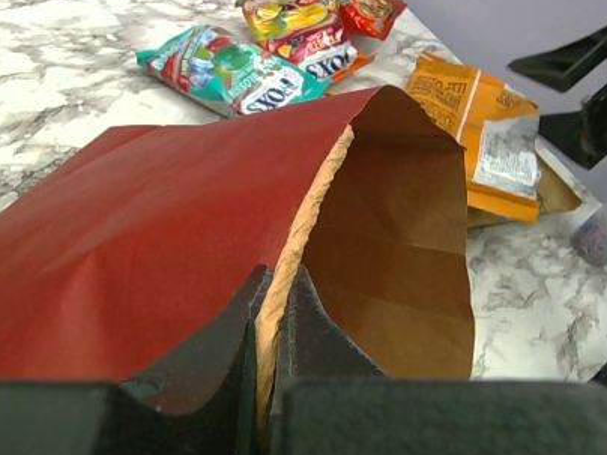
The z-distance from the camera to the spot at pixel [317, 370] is 8 centimetres.
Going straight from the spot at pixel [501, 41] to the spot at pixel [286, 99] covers 43 centimetres.
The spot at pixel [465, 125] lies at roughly 63 centimetres from the camera.
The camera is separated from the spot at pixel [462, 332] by 30 centimetres.
